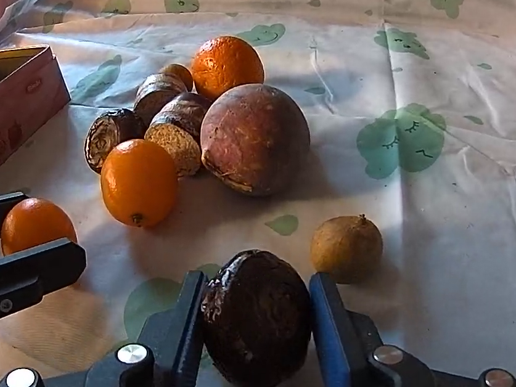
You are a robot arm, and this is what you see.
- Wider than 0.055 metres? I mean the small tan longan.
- No.
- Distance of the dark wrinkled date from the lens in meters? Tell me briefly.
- The estimated depth of the dark wrinkled date from the camera is 0.095 metres.
